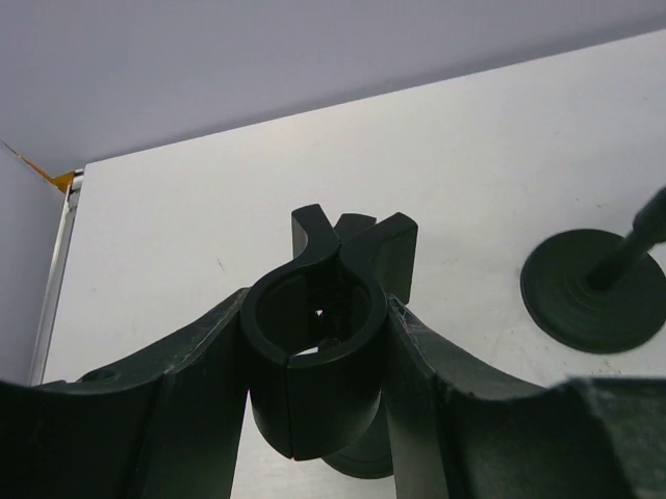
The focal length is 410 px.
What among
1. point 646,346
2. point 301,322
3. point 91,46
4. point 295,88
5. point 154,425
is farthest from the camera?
point 295,88

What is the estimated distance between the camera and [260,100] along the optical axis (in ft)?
1.617

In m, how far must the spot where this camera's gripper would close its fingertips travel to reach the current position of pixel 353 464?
0.220

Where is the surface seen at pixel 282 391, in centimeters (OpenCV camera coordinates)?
(-1.3, 3.6, 10.6)

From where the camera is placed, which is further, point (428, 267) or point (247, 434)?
point (428, 267)

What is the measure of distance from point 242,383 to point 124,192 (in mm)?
461

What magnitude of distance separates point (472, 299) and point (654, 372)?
5.62 inches

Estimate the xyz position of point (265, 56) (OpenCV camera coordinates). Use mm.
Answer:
(-71, -215, 442)

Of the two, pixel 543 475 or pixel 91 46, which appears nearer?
pixel 543 475

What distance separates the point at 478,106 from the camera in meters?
0.460

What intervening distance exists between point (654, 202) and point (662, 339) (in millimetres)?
153

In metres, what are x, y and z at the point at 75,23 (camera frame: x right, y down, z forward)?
(-0.243, -0.220, 0.384)

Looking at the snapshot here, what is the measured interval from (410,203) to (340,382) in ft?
1.097

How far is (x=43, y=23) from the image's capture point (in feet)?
1.252

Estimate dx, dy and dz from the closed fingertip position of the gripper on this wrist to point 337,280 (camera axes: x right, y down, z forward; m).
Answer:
(0.007, -0.008, -0.005)

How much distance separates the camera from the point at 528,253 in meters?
0.374

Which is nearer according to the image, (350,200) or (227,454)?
(227,454)

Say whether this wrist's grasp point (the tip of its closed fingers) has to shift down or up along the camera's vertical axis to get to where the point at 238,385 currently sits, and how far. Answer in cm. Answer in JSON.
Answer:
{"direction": "down", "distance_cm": 2.1}

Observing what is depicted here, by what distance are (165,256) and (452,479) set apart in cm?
43.9

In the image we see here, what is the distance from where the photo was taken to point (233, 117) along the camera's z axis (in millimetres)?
512

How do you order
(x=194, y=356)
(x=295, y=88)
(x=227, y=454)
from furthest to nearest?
(x=295, y=88) > (x=227, y=454) > (x=194, y=356)

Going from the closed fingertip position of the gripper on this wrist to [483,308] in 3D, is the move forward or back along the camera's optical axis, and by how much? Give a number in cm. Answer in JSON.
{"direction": "forward", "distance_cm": 21.1}

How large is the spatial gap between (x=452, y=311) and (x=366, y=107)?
10.58 inches

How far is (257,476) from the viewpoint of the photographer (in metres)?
0.334

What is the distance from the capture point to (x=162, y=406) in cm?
6.7

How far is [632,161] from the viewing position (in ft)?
1.293

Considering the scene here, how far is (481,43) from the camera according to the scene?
0.463 m
